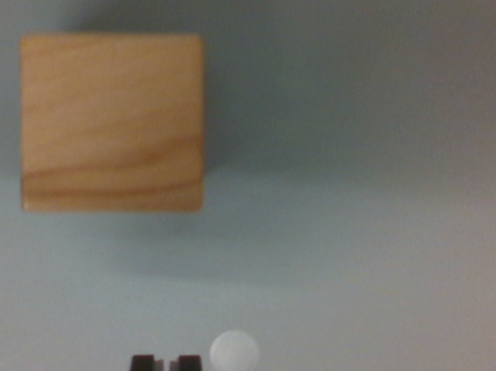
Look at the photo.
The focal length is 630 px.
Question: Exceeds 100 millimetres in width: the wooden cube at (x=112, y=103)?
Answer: no

